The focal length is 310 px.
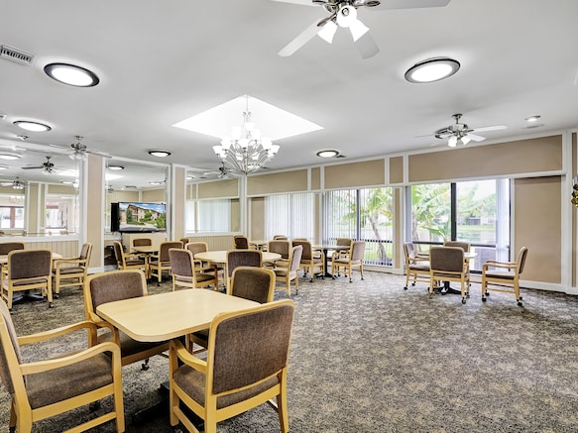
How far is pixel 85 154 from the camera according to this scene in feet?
20.4

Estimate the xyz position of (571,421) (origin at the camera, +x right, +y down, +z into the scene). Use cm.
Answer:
(181, 131, 202)

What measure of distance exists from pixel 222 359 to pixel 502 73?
3.93 meters

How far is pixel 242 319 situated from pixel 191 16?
228 centimetres

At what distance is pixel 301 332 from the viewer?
3490 millimetres

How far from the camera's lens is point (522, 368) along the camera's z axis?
2.74 metres

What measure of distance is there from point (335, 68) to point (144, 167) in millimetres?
7113

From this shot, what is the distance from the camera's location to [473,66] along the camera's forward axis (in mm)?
3211

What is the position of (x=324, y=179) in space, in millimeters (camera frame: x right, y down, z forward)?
(960, -997, 8367)

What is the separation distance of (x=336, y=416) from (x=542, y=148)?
6.01 meters

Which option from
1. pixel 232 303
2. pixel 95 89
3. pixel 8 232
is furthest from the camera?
pixel 8 232

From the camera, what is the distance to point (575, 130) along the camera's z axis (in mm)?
5293

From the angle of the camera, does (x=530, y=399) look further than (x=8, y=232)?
No

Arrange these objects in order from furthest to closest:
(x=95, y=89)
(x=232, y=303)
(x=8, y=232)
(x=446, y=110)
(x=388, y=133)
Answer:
1. (x=8, y=232)
2. (x=388, y=133)
3. (x=446, y=110)
4. (x=95, y=89)
5. (x=232, y=303)

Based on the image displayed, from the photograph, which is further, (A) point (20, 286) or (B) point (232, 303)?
(A) point (20, 286)

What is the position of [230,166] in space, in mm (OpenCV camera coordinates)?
(-1650, -1390, 8533)

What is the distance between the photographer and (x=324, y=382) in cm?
242

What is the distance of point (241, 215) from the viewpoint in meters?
9.90

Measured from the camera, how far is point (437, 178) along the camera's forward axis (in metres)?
6.62

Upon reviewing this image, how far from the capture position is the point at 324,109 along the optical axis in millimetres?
4388

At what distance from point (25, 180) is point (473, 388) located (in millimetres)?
13587

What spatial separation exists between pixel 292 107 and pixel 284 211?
207 inches

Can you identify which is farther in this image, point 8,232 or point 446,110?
point 8,232
